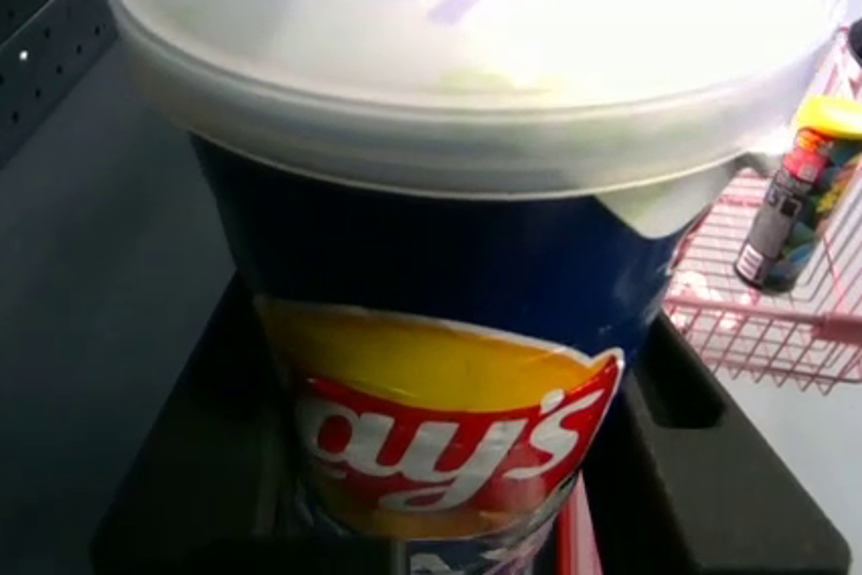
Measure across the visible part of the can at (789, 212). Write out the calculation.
Actual span ≈ 20.3 cm
Opposite edges: (750, 285), (851, 100)
Apparent span = √((851 - 750)² + (285 - 100)²) = 211 px
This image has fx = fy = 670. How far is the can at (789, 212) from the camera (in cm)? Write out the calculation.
Depth = focal length × actual span / apparent span = 670 × 20.3 / 211 = 64.5 cm
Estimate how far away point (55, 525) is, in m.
0.23
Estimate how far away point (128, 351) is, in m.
0.28
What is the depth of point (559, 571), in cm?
21.1
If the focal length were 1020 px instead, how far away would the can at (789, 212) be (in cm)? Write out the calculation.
Depth = focal length × actual span / apparent span = 1020 × 20.3 / 211 = 98.1 cm
